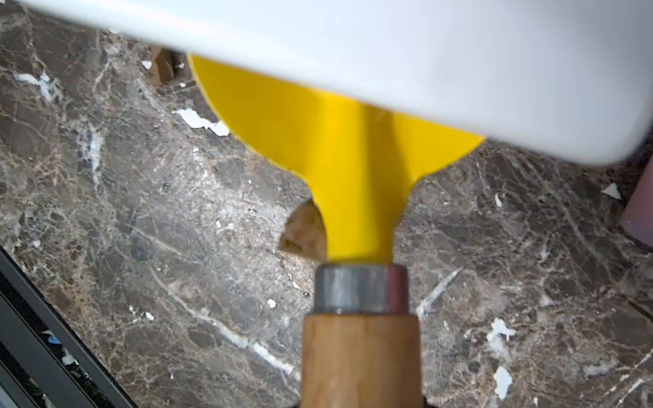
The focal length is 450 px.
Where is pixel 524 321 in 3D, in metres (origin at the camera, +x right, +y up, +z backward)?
(0.096, -0.052, -0.216)

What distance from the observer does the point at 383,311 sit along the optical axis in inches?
3.12

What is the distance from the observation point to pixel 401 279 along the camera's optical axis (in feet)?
0.268

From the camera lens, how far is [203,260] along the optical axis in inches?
9.86

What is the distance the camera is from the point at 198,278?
0.828ft

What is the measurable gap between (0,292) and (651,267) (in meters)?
0.352

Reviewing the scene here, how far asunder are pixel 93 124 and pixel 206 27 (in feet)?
0.777

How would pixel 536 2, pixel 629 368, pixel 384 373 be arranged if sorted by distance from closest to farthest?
pixel 536 2, pixel 384 373, pixel 629 368

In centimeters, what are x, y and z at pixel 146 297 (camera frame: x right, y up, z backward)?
(-9.8, -4.7, -26.1)

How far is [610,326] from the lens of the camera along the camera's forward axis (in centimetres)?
20.8

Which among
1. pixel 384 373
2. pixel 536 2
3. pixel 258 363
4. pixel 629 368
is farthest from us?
pixel 258 363

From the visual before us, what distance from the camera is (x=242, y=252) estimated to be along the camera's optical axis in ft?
0.803

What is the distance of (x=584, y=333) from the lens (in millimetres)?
211

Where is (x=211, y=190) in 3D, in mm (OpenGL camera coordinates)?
(-60, 7, -245)

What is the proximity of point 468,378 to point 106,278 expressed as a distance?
0.202m

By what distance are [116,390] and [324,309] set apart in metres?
0.239

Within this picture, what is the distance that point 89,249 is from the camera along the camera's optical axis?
0.872ft

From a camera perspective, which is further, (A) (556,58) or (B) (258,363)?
(B) (258,363)

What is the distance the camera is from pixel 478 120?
0.054 metres

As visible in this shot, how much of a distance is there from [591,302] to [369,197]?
0.571 feet

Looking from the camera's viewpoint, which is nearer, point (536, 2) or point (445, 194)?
point (536, 2)

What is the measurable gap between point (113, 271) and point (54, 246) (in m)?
0.039

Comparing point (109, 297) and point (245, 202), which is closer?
point (245, 202)
